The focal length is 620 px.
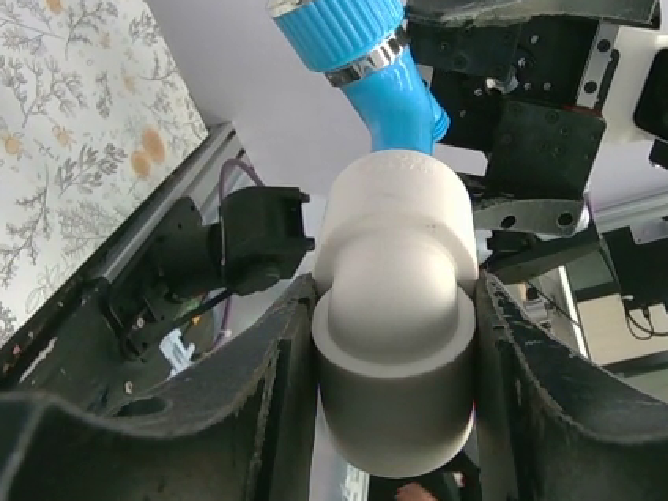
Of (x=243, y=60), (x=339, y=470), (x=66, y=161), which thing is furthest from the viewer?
(x=339, y=470)

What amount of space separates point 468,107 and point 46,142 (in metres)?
0.37

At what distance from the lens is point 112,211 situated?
0.58 m

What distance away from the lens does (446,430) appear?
0.12 m

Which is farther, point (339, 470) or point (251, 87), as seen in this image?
point (339, 470)

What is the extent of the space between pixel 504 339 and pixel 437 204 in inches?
1.55

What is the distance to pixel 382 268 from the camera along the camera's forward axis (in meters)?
0.12

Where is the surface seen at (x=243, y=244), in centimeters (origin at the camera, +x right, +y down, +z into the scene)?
(-7.7, -0.6, 54.6)

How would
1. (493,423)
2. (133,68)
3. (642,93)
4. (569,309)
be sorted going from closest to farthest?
(493,423) < (642,93) < (133,68) < (569,309)

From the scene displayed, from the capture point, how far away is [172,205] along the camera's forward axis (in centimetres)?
65.6

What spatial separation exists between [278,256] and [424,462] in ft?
1.39

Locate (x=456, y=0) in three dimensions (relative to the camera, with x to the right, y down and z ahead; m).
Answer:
(0.043, -0.088, 0.208)

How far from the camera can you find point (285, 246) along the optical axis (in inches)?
21.48

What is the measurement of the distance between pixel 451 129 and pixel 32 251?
33.2 centimetres

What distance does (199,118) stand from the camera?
779 mm

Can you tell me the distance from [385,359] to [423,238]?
2.6cm

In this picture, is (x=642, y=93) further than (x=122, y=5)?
No

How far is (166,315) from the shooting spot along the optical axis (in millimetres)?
592

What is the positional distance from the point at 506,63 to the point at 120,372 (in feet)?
1.32

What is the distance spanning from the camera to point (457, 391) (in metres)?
0.12

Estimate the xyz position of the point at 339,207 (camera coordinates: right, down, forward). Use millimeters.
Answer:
(1, -10, 140)

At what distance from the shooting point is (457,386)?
0.12 m

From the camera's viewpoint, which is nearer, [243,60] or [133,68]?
[133,68]
